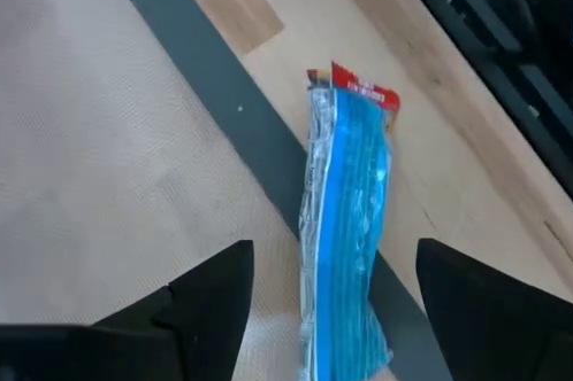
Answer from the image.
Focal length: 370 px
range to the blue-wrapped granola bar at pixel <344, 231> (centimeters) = 13.0
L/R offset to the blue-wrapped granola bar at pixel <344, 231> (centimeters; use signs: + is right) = +0.4
